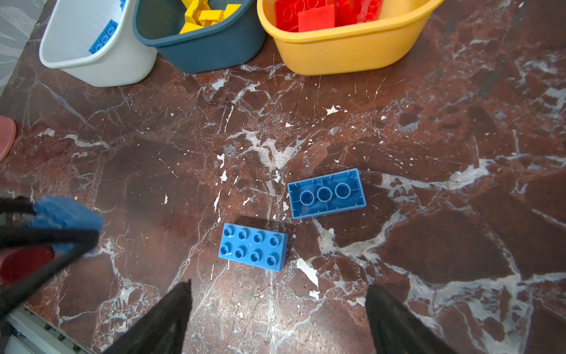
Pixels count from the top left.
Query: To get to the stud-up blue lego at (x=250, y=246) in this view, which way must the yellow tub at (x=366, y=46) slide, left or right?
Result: left
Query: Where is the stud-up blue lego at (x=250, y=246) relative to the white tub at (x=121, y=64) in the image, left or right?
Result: right
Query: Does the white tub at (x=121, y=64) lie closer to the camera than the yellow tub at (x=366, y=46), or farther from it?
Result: farther
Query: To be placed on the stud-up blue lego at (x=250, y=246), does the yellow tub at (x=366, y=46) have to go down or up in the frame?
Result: down
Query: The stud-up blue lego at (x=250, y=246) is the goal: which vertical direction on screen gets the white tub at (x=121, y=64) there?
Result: down
